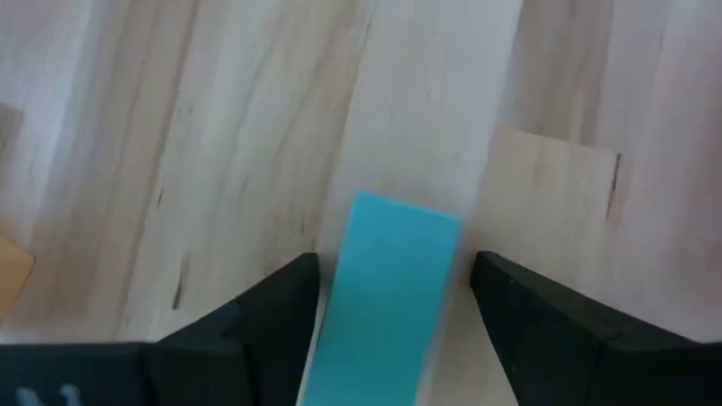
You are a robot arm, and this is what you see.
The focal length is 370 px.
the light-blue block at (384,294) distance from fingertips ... 4 centimeters
